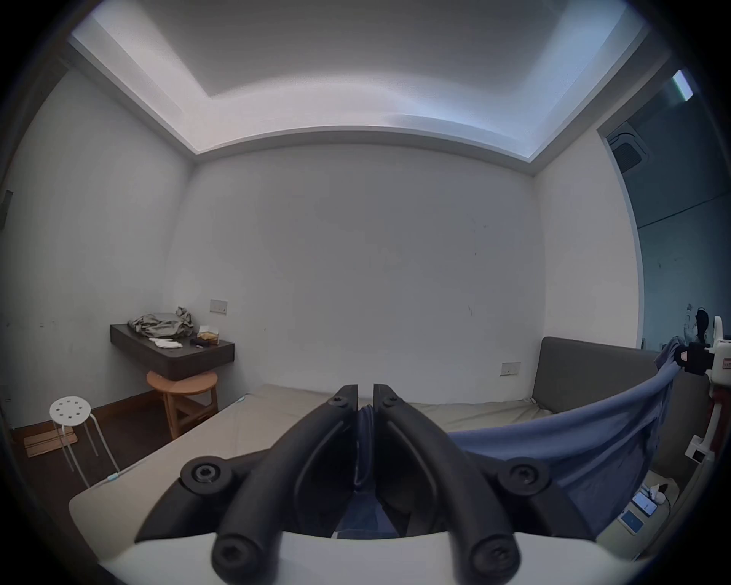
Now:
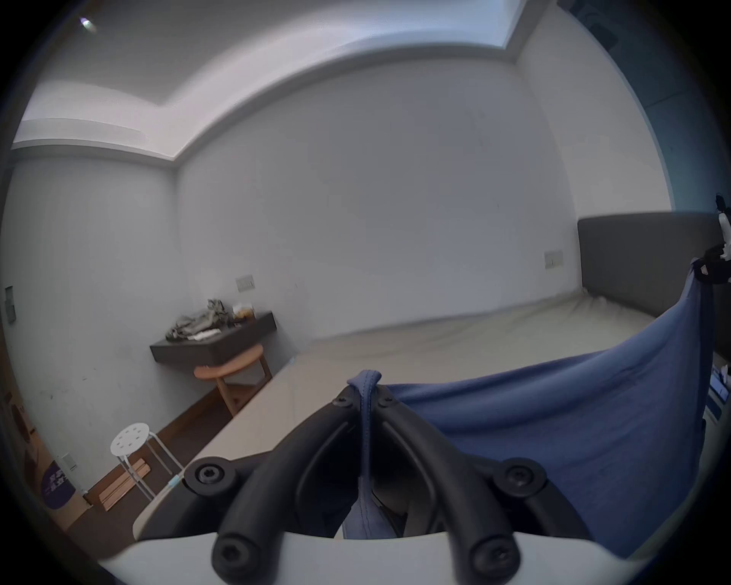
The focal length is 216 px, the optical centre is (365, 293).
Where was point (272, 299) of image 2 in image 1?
[237, 332]
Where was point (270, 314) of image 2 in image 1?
[231, 346]
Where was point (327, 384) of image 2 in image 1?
[269, 437]
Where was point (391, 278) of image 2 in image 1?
[354, 353]
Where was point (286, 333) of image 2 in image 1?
[242, 370]
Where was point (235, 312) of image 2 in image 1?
[201, 332]
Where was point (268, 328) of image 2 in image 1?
[227, 358]
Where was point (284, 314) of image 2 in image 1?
[245, 350]
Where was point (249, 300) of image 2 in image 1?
[217, 325]
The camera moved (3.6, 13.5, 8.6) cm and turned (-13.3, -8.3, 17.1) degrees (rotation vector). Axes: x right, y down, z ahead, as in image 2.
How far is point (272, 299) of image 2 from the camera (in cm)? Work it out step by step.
In image 1: (237, 332)
Lens distortion: too large to triangulate
Depth by eye ≈ 146.3 cm
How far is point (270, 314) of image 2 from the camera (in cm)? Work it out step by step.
In image 1: (231, 346)
Lens distortion: too large to triangulate
Depth by eye ≈ 145.6 cm
